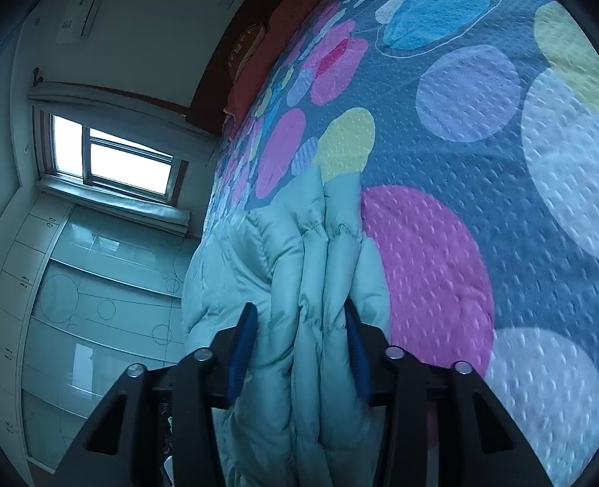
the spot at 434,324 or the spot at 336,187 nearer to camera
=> The spot at 434,324 is closer to the camera.
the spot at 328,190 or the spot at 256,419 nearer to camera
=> The spot at 256,419 is closer to the camera.
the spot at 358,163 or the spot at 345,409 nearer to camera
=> The spot at 345,409 is closer to the camera.
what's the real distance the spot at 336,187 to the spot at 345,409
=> approx 4.7 in
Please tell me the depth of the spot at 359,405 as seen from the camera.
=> Around 3.3 in.
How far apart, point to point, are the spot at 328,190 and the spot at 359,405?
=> I'd say 4.7 in.
